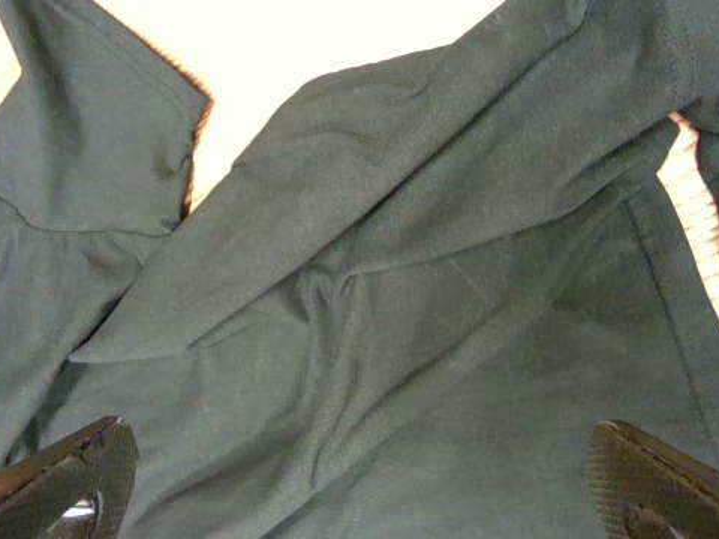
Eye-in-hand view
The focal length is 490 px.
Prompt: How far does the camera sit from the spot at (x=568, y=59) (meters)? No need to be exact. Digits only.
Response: 0.21

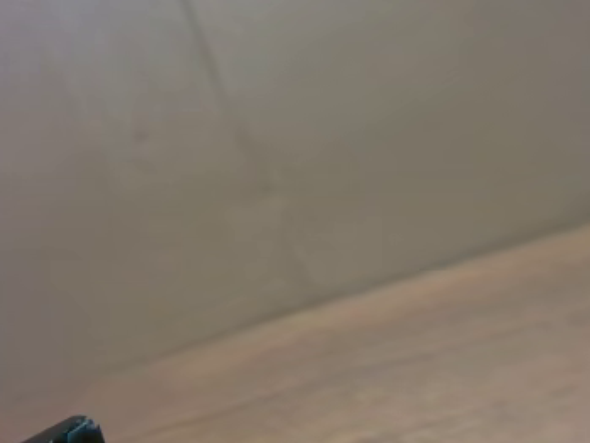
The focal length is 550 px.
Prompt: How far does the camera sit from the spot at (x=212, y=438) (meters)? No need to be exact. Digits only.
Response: 0.48

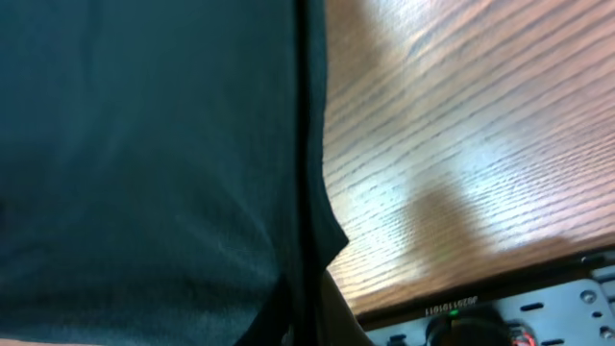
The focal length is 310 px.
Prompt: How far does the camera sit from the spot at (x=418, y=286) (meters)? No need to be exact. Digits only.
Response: 0.28

